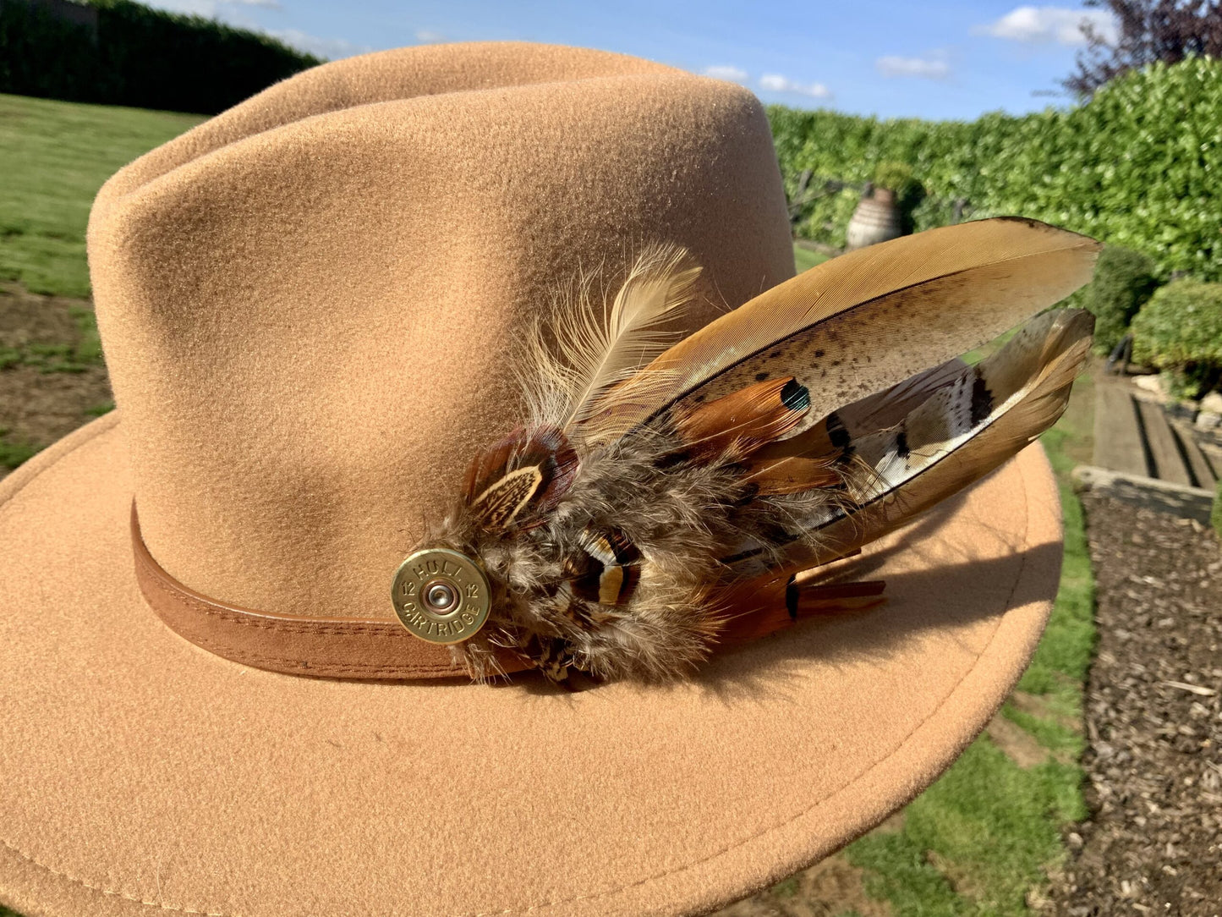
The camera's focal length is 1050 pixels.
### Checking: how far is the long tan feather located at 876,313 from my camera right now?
0.240m or so.

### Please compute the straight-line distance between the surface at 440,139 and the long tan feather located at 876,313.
Just about 0.107m.

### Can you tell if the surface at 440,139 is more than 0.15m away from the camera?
Yes

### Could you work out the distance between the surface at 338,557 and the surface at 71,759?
Just about 0.072m.

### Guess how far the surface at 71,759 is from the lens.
Somewhere near 0.232m.

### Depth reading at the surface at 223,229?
0.234m, roughly.

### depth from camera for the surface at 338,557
I'd estimate 0.244m.

